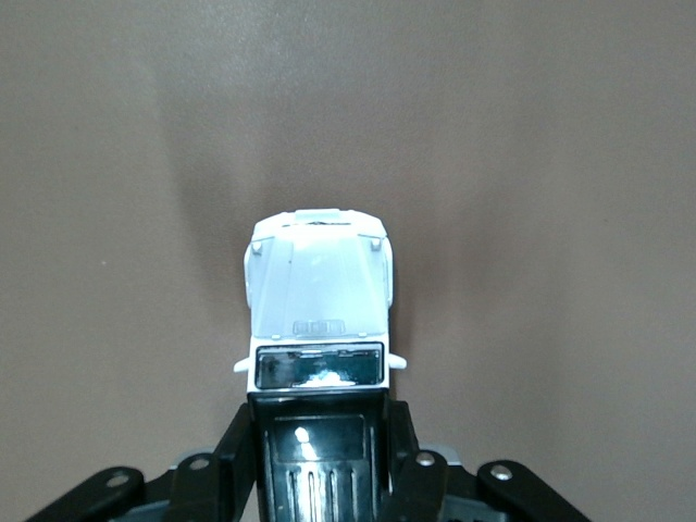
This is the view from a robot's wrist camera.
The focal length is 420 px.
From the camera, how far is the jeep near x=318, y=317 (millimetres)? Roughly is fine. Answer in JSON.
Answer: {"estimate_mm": 138}
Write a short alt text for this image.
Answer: A white and black toy car between the fingers of a black gripper, seen from above.
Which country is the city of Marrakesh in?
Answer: Morocco
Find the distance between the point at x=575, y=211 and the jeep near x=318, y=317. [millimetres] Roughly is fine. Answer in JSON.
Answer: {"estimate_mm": 112}
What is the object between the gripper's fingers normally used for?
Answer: It is a toy for children to play with or for people to collect.
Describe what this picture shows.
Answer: A black gripper reaches in from the bottom edge around a white toy vehicle with a black roof, seen from above against a plain grey-brown surface.
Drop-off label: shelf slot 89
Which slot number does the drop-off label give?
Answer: Slot 89
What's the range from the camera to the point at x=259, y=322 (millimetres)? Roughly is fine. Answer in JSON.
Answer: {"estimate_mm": 138}
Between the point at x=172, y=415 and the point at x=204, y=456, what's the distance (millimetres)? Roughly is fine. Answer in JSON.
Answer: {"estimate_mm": 76}
